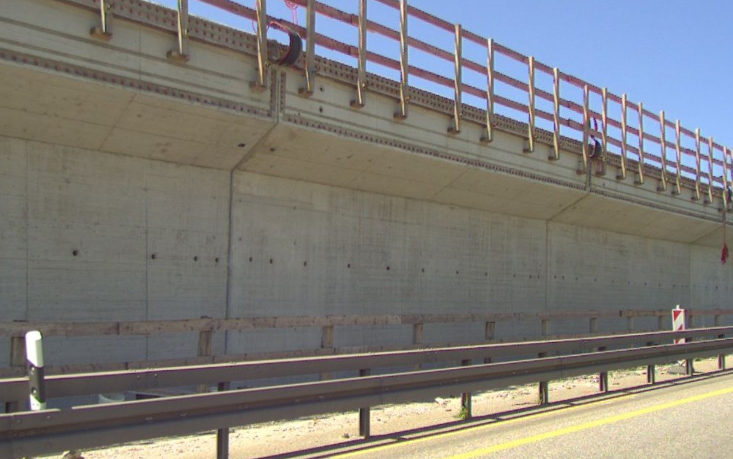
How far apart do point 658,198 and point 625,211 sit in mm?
1325

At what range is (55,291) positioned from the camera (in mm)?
8746

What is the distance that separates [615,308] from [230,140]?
11.0 m

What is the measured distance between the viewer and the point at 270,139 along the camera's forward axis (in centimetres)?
1087

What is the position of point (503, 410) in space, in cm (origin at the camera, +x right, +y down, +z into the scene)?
(181, 234, 985)

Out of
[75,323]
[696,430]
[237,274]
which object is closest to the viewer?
[75,323]

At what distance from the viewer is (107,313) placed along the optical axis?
9285 mm

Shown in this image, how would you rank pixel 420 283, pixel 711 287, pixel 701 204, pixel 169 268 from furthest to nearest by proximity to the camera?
1. pixel 711 287
2. pixel 701 204
3. pixel 420 283
4. pixel 169 268

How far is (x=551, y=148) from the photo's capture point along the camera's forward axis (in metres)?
16.7

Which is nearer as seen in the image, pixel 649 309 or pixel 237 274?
pixel 237 274

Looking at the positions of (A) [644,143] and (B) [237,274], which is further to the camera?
(A) [644,143]

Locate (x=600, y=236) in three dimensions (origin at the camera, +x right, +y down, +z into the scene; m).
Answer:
(6.25, 0.24, 20.77)

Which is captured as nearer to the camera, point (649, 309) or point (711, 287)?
point (649, 309)

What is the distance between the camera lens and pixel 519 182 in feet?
52.3

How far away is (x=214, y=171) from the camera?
1084 cm

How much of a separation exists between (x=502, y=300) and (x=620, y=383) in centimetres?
397

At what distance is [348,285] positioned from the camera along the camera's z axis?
12921 millimetres

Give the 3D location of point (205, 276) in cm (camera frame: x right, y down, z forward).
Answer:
(-243, 66, 1055)

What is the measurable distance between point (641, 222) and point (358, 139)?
12875 mm

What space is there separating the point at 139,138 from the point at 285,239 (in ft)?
10.4

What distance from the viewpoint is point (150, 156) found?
32.7 ft

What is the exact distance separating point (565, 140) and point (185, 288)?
1034cm

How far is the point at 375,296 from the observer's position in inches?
532
